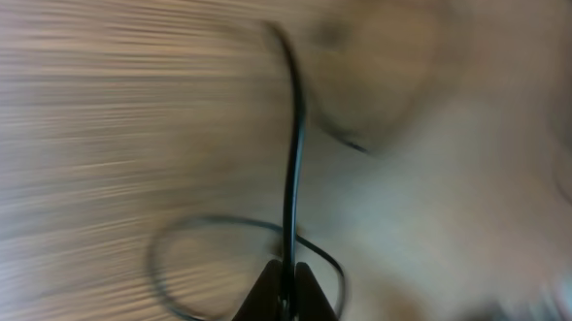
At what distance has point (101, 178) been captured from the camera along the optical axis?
170mm

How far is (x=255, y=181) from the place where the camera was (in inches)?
8.51

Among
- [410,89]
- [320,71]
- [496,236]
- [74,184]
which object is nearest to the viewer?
[74,184]

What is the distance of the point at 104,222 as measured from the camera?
0.176 meters

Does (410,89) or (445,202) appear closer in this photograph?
(410,89)

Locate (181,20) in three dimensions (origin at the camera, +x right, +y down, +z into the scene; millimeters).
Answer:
(-55, -73, 166)

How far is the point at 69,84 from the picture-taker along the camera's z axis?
0.151 metres

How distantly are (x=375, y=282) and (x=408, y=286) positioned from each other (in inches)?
2.40

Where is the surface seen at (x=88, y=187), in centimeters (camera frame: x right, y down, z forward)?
(-10.5, 1.4, 16.8)

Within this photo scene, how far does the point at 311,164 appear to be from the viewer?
0.233 metres

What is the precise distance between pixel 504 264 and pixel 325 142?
42.7 centimetres

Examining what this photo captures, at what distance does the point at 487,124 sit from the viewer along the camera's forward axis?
1.103ft

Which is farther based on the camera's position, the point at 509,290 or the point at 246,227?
the point at 509,290

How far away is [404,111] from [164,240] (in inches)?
8.32

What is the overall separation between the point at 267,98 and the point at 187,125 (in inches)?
2.07

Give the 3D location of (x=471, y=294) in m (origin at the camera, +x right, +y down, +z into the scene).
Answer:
(0.271, 0.196, 0.449)

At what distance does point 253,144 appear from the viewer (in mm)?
208

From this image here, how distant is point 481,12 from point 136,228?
0.329 m

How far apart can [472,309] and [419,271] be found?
201 mm

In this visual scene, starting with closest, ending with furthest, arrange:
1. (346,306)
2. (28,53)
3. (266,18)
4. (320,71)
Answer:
(28,53) < (266,18) < (320,71) < (346,306)

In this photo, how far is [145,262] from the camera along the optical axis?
0.195m

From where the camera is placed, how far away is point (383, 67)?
0.242 metres

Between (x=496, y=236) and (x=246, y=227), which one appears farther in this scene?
(x=496, y=236)
